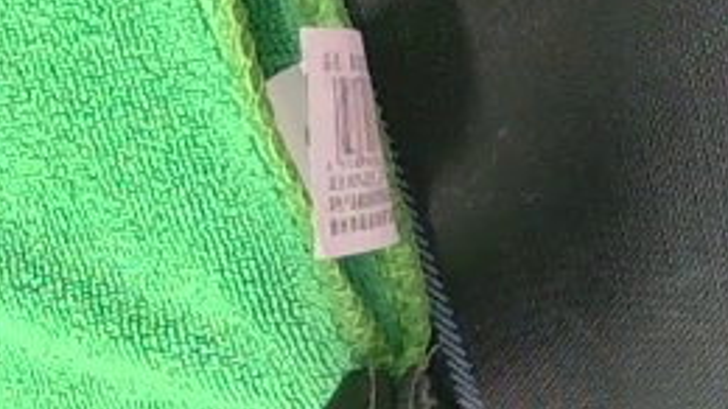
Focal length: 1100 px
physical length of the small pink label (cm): 3
